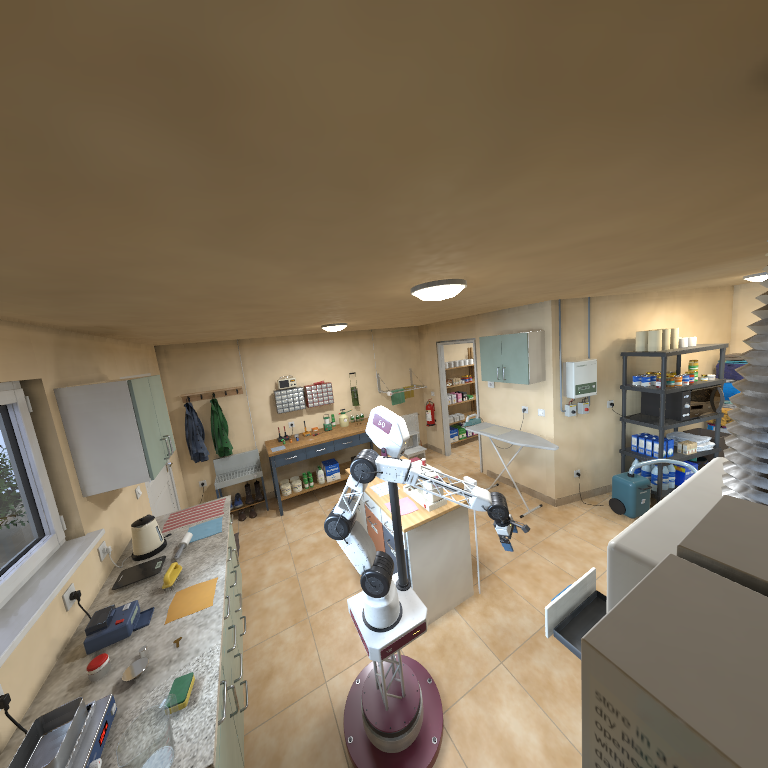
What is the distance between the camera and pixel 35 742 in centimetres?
85.5

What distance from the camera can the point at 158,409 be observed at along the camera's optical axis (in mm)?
2007

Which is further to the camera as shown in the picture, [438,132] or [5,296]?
[5,296]

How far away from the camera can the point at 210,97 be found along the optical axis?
301mm

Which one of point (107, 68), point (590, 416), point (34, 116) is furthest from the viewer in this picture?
point (590, 416)

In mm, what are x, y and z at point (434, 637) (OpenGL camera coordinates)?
(359, -1802, -1971)

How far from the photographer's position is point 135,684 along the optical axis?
3.495 ft

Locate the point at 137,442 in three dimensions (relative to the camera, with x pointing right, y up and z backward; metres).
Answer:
(-1.460, -0.347, -1.642)

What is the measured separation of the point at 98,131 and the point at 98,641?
1.897 meters

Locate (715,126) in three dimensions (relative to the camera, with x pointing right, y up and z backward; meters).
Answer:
(0.522, 0.405, -0.436)

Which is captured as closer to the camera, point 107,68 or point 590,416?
point 107,68

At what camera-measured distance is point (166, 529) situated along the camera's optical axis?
6.771 ft

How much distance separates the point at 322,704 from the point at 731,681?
2417 mm

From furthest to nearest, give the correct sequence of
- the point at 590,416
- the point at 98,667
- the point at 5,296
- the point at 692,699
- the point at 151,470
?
the point at 590,416 > the point at 151,470 > the point at 98,667 > the point at 5,296 > the point at 692,699

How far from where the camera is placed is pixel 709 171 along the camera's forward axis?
57.5 centimetres

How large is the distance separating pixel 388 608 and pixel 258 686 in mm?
1257

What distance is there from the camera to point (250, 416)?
3.925 meters

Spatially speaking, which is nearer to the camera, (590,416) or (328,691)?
(328,691)

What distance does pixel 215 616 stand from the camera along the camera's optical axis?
1.315m

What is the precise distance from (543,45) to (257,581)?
3.507 meters

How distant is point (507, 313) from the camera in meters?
3.424

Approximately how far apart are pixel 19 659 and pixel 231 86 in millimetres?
1932

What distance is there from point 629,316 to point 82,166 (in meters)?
4.331
